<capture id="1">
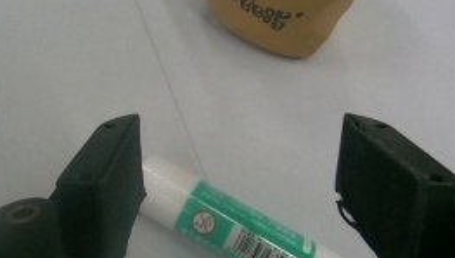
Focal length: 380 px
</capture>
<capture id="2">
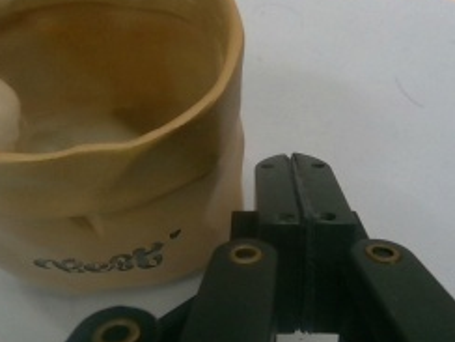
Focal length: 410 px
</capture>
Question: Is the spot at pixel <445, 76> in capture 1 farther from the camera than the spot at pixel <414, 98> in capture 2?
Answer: Yes

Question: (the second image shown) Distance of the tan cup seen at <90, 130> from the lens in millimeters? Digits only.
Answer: 153

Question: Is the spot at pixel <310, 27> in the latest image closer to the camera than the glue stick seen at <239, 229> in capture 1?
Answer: No

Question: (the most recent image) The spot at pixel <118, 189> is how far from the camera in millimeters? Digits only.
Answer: 81

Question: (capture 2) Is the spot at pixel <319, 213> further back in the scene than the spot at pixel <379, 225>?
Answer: No

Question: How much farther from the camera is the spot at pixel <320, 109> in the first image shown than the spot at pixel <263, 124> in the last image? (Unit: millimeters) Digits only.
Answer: 48

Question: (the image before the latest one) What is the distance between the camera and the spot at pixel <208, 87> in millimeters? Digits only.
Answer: 212

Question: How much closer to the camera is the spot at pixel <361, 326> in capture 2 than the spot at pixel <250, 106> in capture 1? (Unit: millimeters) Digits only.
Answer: 143

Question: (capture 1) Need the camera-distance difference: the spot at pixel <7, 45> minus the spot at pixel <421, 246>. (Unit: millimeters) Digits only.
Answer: 133

